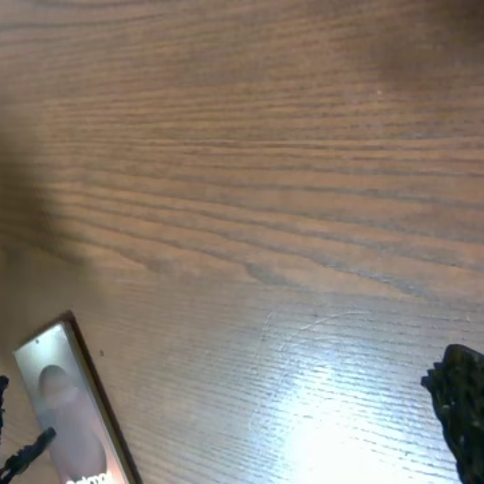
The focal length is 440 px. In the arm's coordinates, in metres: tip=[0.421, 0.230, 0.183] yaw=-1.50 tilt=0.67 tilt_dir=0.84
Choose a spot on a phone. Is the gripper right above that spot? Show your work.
Phone: pixel (90, 456)
Spot straight below the gripper: (354, 309)
Offset right in the image ≈ -0.206 m
Offset up in the image ≈ -0.135 m
Image right, in the arm's axes = (cos(yaw), sin(yaw)) = (cos(-1.50), sin(-1.50)) = (0.071, -0.997)
Image up, in the arm's axes = (-sin(yaw), cos(yaw)) = (0.997, 0.071)
Move = offset right × image right + offset up × image up = -0.206 × (0.071, -0.997) + (-0.135) × (0.997, 0.071) = (-0.149, 0.196) m
Goal = tip + move = (0.421, 0.230) + (-0.149, 0.196) = (0.272, 0.426) m
Length of the move = √((-0.149)² + 0.196²) = 0.246 m
Lined up (within 0.02 m)? 0.246 ≥ 0.02, so no
